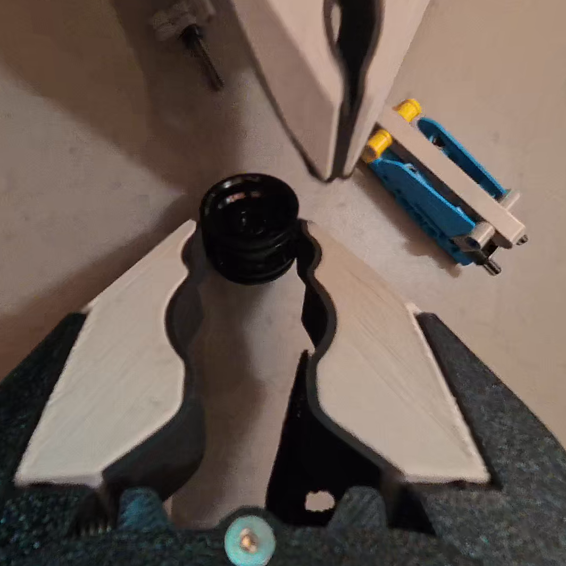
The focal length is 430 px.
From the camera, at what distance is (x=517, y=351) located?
187 millimetres

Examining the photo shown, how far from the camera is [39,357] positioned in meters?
0.080

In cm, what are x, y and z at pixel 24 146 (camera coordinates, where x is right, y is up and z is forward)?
(-8.9, 4.7, 13.8)

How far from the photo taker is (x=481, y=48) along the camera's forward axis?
179mm

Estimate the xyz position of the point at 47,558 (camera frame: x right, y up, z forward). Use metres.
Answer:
(-0.028, -0.032, 0.049)

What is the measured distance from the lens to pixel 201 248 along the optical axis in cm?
12.8

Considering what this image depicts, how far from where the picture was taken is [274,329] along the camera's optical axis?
0.530 ft

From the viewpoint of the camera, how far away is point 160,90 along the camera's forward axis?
0.487ft

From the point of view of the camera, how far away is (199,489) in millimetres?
156

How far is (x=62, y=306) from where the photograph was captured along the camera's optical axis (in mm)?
143

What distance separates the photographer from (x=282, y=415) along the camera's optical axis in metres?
0.163

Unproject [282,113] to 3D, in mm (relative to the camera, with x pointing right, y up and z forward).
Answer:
(-1, 42, 104)
